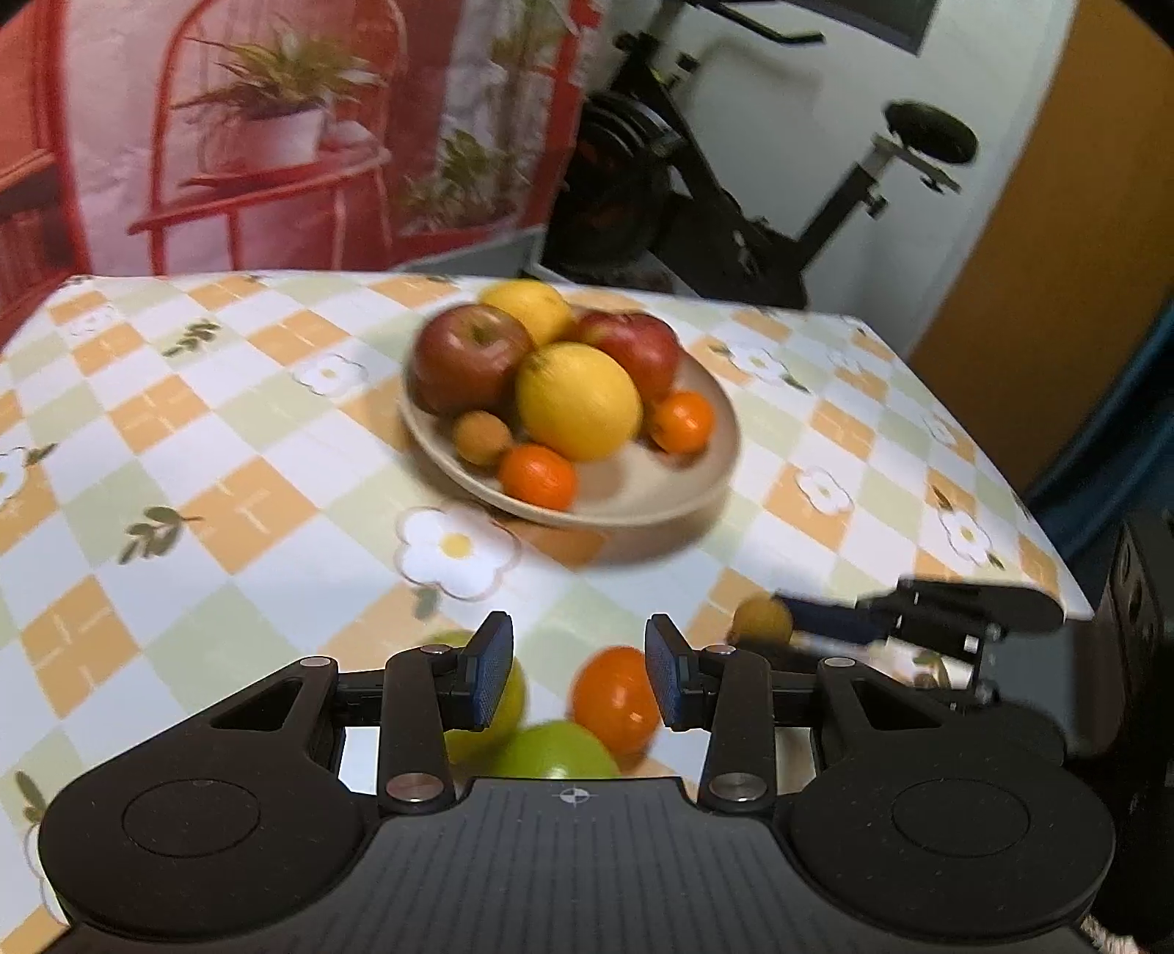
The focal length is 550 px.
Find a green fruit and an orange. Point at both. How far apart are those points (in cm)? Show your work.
Green fruit: at (552, 750), depth ≈ 15.5 cm
Orange: at (540, 478), depth ≈ 24.5 cm
Offset across the image ≈ 8.5 cm
Depth offset = 24.5 − 15.5 = 9.0 cm
Distance = √(offset across the image² + depth offset²) = √(8.5² + 9.0²) = 12.4 cm
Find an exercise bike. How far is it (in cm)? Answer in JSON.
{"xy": [617, 210], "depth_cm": 121.6}
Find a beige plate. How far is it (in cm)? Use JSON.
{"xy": [642, 485], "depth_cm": 29.5}
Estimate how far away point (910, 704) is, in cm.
7.2
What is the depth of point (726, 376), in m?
0.399
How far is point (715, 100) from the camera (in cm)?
115.5
